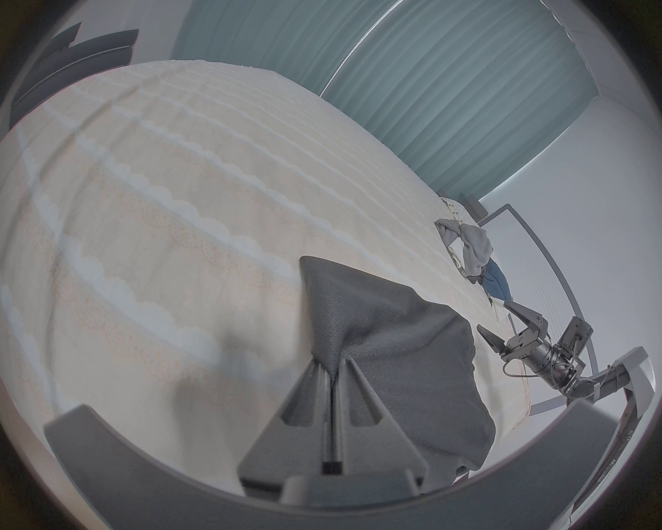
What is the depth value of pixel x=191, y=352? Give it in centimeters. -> 7.7cm.
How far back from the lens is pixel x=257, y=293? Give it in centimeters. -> 11.8cm.
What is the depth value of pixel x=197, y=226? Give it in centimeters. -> 11.4cm.
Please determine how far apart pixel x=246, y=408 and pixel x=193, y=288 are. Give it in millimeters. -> 77mm.
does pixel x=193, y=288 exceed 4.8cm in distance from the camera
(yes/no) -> Yes.
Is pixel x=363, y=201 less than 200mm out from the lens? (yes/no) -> No.
